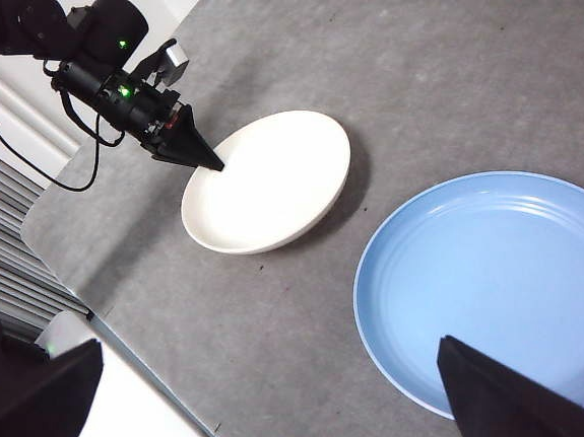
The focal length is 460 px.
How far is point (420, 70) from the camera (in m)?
0.498
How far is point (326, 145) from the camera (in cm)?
47.6
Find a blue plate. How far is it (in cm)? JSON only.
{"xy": [477, 261], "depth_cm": 36.4}
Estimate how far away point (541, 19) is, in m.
0.452
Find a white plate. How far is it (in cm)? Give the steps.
Location: (280, 179)
Endpoints: (205, 246), (333, 118)
Apparent size = √((333 − 205)² + (246 − 118)²) = 181 px
Actual size ≈ 18.8 cm
Distance from the camera = focal length × actual size / apparent size = 460 × 18.8 / 181 = 47.8 cm
